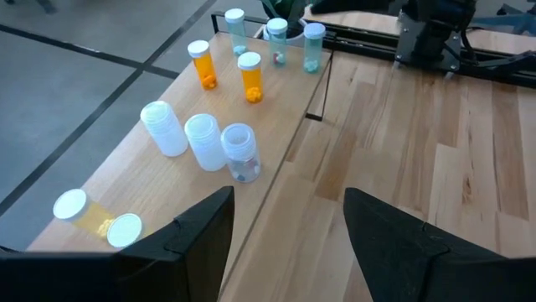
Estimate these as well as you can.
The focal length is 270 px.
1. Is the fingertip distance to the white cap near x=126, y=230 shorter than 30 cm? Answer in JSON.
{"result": true}
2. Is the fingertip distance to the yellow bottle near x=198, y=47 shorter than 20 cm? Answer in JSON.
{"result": false}
